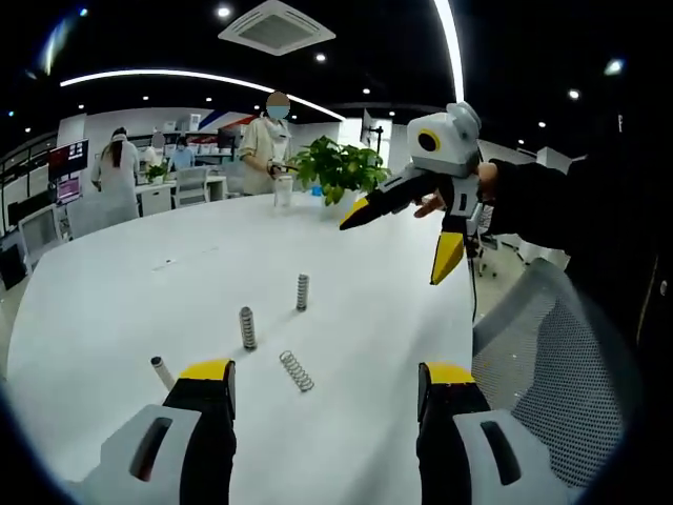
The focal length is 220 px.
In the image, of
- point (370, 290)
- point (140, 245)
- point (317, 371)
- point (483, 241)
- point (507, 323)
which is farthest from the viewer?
point (483, 241)

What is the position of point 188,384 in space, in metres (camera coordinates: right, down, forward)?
(-0.057, 0.050, 0.067)

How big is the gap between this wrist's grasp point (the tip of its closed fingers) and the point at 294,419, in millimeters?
106

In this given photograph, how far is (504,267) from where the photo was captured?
9.858ft

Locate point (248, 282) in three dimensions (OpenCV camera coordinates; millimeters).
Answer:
(-145, 36, 376)

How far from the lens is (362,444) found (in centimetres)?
14.6

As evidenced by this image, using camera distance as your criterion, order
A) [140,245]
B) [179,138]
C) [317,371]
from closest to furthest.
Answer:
[317,371]
[140,245]
[179,138]

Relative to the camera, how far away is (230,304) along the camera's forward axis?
1.022ft

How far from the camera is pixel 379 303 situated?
1.189 ft

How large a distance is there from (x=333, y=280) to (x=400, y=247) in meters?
0.312

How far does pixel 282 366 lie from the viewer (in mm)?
224

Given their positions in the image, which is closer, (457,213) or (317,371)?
(457,213)

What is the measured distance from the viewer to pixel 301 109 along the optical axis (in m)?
5.044

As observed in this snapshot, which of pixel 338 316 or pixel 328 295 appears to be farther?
pixel 328 295

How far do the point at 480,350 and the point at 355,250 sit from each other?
0.391 meters

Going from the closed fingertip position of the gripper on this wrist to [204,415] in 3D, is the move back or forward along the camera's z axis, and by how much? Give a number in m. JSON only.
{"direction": "back", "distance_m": 0.060}

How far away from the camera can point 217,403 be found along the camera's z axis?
64mm

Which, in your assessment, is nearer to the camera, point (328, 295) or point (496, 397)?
point (496, 397)

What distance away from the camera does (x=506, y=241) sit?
413.6 cm

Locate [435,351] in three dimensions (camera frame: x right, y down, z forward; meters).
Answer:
(0.144, 0.122, 0.261)

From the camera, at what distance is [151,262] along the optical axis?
38.7cm

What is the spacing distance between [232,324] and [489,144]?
5.806 meters

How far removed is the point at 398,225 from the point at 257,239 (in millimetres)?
609

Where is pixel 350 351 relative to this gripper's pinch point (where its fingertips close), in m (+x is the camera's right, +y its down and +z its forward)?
(0.021, 0.051, 0.141)

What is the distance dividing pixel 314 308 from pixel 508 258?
492.7 centimetres

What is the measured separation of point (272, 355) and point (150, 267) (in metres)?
0.359

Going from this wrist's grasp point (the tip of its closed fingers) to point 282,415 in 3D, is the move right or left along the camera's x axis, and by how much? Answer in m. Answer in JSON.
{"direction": "left", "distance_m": 0.048}
